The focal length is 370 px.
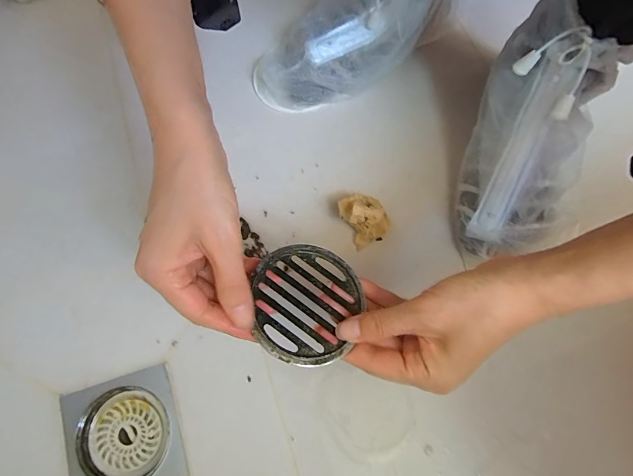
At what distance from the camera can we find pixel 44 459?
301 mm

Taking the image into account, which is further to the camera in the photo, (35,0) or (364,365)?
(35,0)

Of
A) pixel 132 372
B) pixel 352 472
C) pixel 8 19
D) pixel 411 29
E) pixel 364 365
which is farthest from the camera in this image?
pixel 8 19

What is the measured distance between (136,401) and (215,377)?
0.080 m

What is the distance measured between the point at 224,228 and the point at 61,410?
26.9 cm

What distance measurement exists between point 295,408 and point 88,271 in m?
0.244

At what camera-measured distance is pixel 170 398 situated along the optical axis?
319 mm

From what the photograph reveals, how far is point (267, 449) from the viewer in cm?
30.3

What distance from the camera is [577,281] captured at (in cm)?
19.0

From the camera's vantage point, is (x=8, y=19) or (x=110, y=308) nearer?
(x=110, y=308)

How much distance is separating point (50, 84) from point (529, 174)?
531 mm

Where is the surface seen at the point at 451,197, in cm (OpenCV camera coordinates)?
(13.4, -4.0, 37.9)

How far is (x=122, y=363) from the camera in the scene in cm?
32.9

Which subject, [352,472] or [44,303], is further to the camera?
[44,303]

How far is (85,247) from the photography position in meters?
0.367

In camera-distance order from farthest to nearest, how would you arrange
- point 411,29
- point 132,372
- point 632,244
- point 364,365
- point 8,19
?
point 8,19, point 411,29, point 132,372, point 364,365, point 632,244

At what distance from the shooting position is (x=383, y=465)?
29.9 cm

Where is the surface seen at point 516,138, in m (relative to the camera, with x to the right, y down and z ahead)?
(0.173, -0.086, 0.335)

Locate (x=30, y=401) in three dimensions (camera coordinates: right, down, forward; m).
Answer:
(-0.255, 0.146, 0.309)

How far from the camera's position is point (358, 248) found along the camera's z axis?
360mm

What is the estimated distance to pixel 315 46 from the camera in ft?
1.254

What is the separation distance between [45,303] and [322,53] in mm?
368

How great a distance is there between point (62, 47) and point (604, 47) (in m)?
0.551
